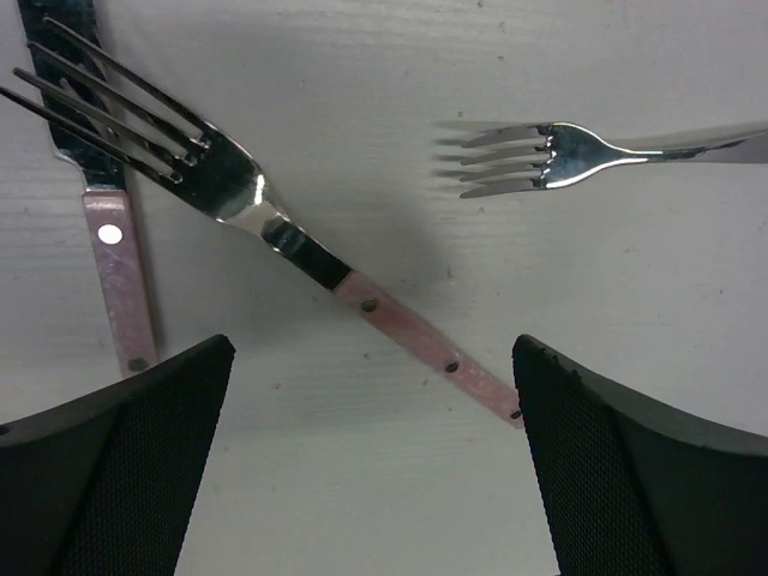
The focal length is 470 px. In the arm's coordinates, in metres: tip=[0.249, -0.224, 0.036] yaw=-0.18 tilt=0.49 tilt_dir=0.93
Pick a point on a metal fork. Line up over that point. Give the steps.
Metal fork: pixel (526, 156)
Where the gripper would land: (350, 325)
Error right in the picture ≈ 0.063 m
Error up in the picture ≈ 0.060 m
Picture right, in the arm's axes = (cos(yaw), sin(yaw)) = (cos(-0.18), sin(-0.18)) = (0.984, -0.179)
Picture up, in the arm's axes = (-sin(yaw), cos(yaw)) = (0.179, 0.984)
Move = error right × picture right + error up × picture up = 0.063 × (0.984, -0.179) + 0.060 × (0.179, 0.984) = (0.073, 0.048) m
Target = tip + move = (0.249, -0.224) + (0.073, 0.048) = (0.322, -0.176) m
Distance to move = √(0.073² + 0.048²) = 0.087 m
Lined up to begin with (within 0.02 m)? 0.087 ≥ 0.02, so no
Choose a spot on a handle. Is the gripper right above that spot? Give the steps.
Handle: pixel (108, 207)
Where the gripper would land: (350, 325)
Error right in the picture ≈ -0.070 m
Error up in the picture ≈ 0.049 m
Picture right, in the arm's axes = (cos(yaw), sin(yaw)) = (cos(-0.18), sin(-0.18)) = (0.984, -0.179)
Picture up, in the arm's axes = (-sin(yaw), cos(yaw)) = (0.179, 0.984)
Move = error right × picture right + error up × picture up = -0.070 × (0.984, -0.179) + 0.049 × (0.179, 0.984) = (-0.060, 0.061) m
Target = tip + move = (0.249, -0.224) + (-0.060, 0.061) = (0.189, -0.163) m
Distance to move = √((-0.060)² + 0.061²) = 0.086 m
Lined up (within 0.02 m)? 0.086 ≥ 0.02, so no
